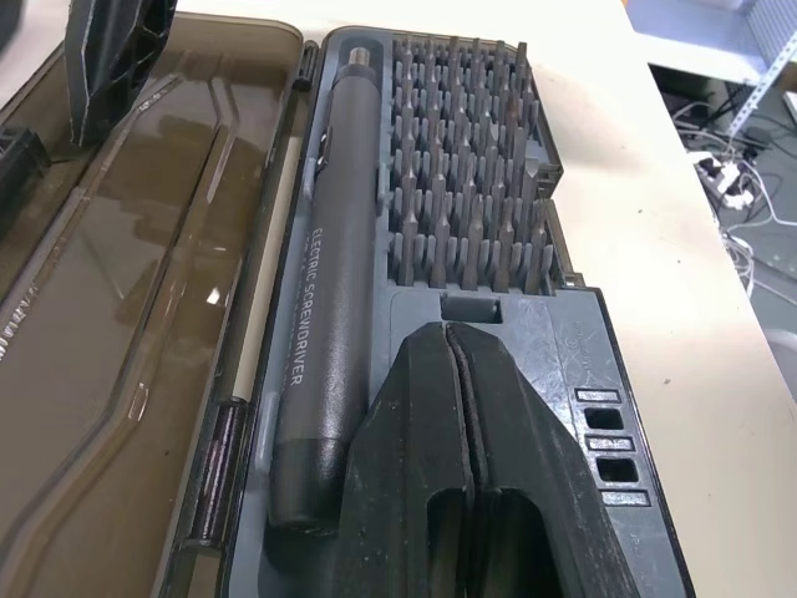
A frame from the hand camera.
How far from the camera would you say the grey screwdriver pen is in inches? Answer: Its depth is about 4 inches.
